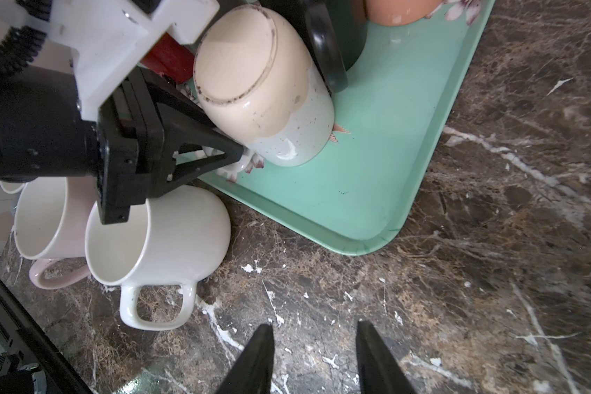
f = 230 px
Q1. In the robot's wrist image, does the tool tip move up or down to aim at the black mug @ (330, 56)?
A1. up

Q2. How far are the gripper fingertips from the pink mug @ (49, 218)? [meters] Just the number.
A2. 0.294

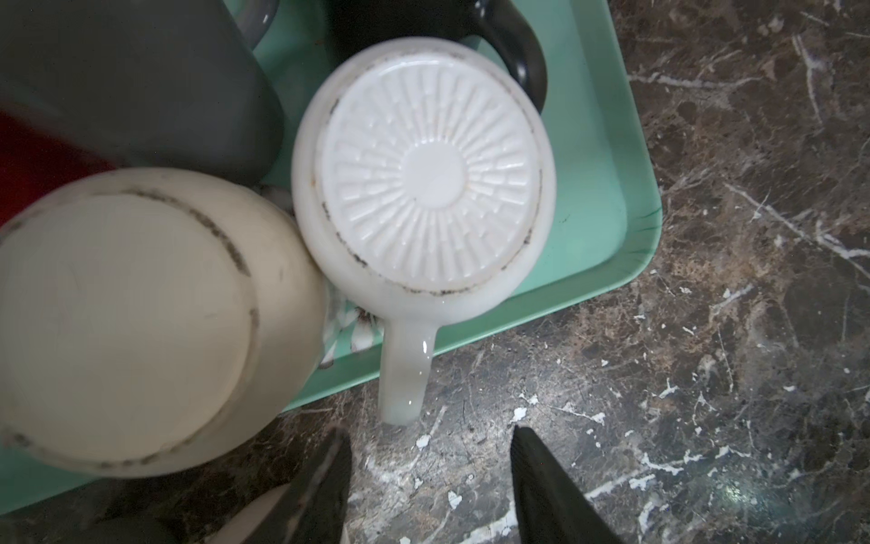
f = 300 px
Q3. In the robot's wrist image, does the tool tip move up or down to aim at the white mug @ (428, 173)?
A3. up

Q4. How far are the gripper fingertips from the green tray @ (607, 263)? [meters] Just the number.
A4. 0.171

